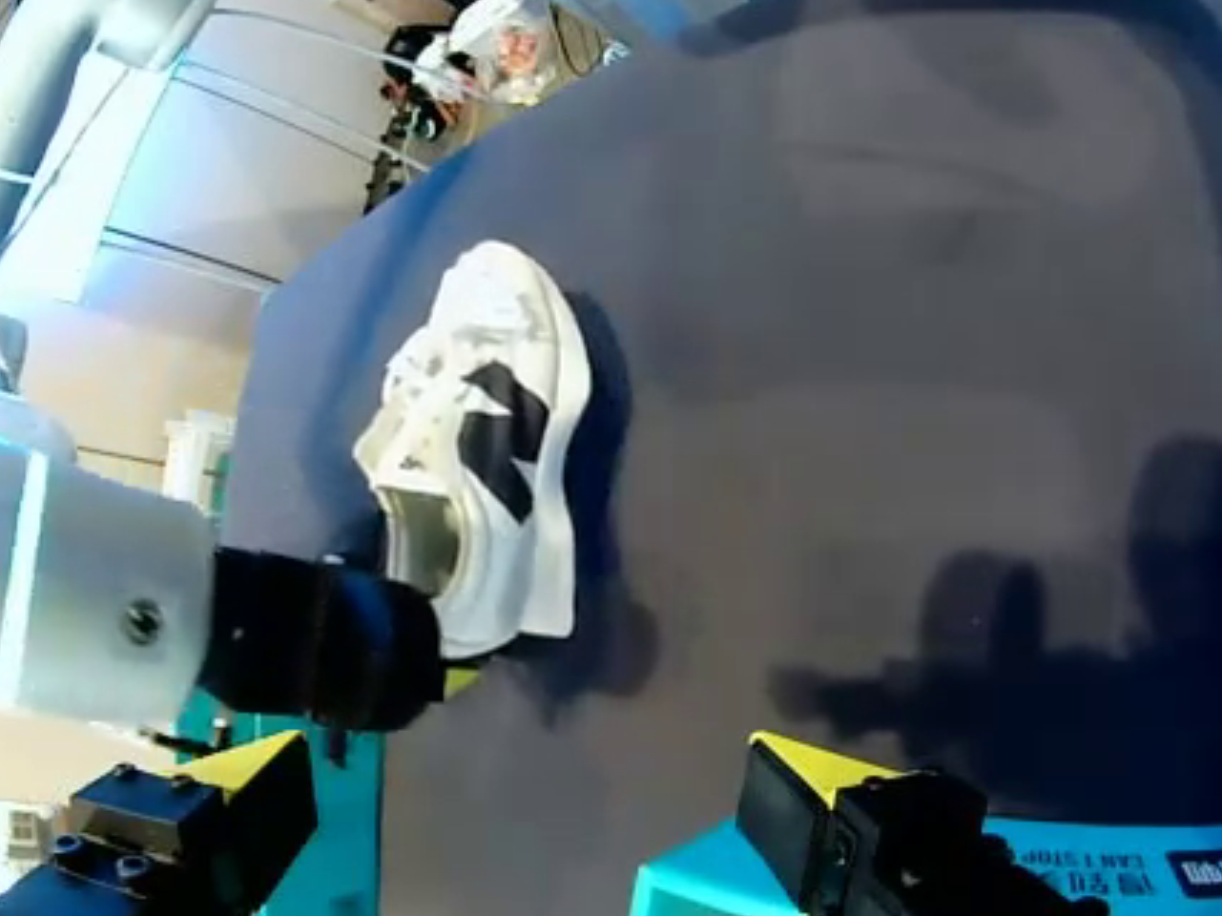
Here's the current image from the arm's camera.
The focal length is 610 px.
teleop here, will the shoe @ (462, 456) fit between the pads at 20 centimeters open?
yes

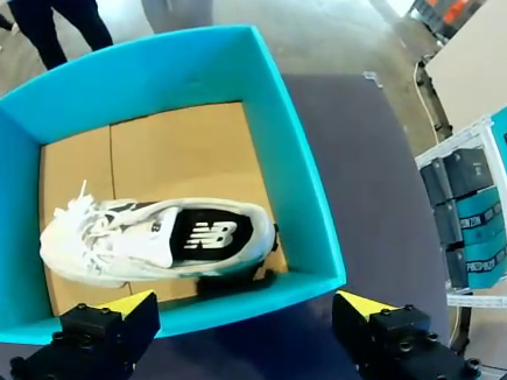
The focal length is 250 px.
teleop here, will the black insole fit between the pads at 2.4 centimeters open?
no

